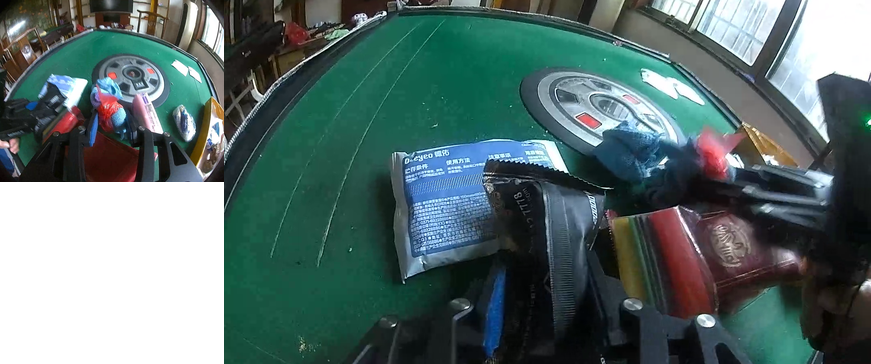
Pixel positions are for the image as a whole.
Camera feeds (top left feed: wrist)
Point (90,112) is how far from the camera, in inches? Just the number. 7
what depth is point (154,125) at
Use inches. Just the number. 4
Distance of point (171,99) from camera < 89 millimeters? No
